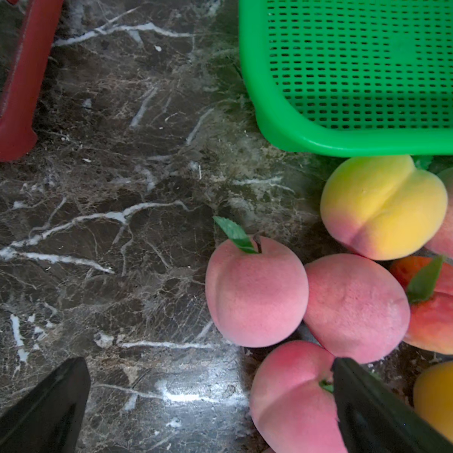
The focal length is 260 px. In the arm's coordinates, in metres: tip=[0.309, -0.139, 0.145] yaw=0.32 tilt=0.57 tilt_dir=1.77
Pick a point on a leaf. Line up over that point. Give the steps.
Leaf: pixel (232, 230)
Going straight down, the gripper lands at: (197, 299)
Error right in the image ≈ 0.021 m
Error up in the image ≈ 0.054 m
Image right, in the arm's axes = (cos(yaw), sin(yaw)) = (cos(0.32), sin(0.32)) = (0.949, 0.315)
Image up, in the arm's axes = (-sin(yaw), cos(yaw)) = (-0.315, 0.949)
Move = error right · image right + error up · image up = 0.021 · (0.949, 0.315) + 0.054 · (-0.315, 0.949) = (0.003, 0.058) m
Goal = tip + move = (0.309, -0.139) + (0.003, 0.058) = (0.312, -0.081) m
Length of the move = √(0.003² + 0.058²) = 0.058 m
Lined up to begin with (within 0.02 m)? 0.058 ≥ 0.02, so no
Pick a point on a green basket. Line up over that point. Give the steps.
Green basket: pixel (366, 77)
Going straight down, the gripper lands at: (197, 299)
Error right in the image ≈ 0.168 m
Error up in the image ≈ 0.202 m
Image right, in the arm's axes = (cos(yaw), sin(yaw)) = (cos(0.32), sin(0.32)) = (0.949, 0.315)
Image up, in the arm's axes = (-sin(yaw), cos(yaw)) = (-0.315, 0.949)
Move = error right · image right + error up · image up = 0.168 · (0.949, 0.315) + 0.202 · (-0.315, 0.949) = (0.096, 0.245) m
Goal = tip + move = (0.309, -0.139) + (0.096, 0.245) = (0.405, 0.106) m
Length of the move = √(0.096² + 0.245²) = 0.263 m
Lined up to begin with (within 0.02 m)? 0.263 ≥ 0.02, so no
